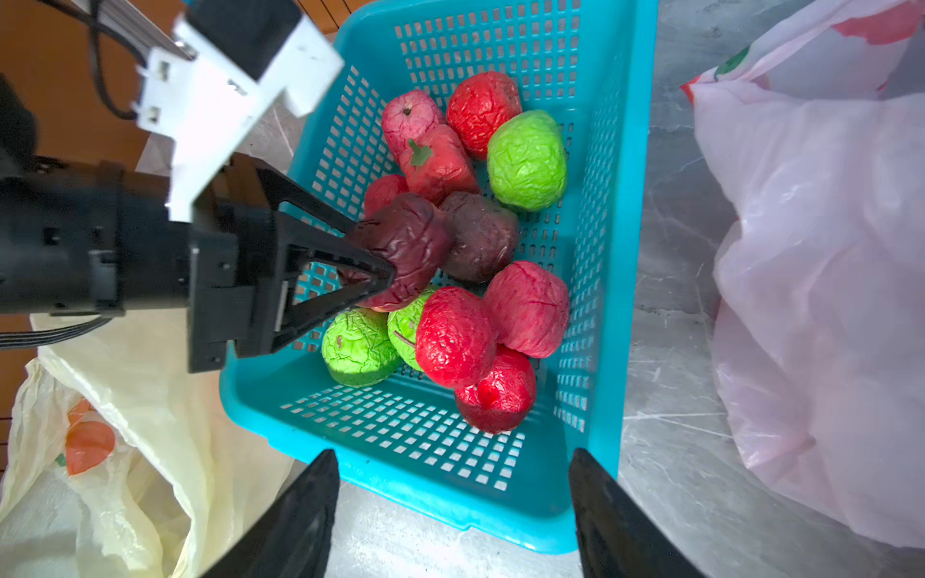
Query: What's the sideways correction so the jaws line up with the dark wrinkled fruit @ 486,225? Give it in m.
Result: 0.023 m to the right, more or less.
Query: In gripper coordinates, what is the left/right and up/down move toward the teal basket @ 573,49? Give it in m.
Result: Move the gripper 0.100 m to the right and 0.132 m up.
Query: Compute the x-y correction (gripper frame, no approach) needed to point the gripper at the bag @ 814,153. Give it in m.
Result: Aligning the claw with the bag @ 814,153 in the gripper's frame takes 0.127 m to the right and 0.075 m up.
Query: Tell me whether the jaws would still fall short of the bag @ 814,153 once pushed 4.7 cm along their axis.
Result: yes
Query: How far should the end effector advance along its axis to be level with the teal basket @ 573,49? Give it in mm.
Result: 271 mm more.
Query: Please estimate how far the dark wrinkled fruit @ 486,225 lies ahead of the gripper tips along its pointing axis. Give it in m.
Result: The dark wrinkled fruit @ 486,225 is 0.181 m ahead.
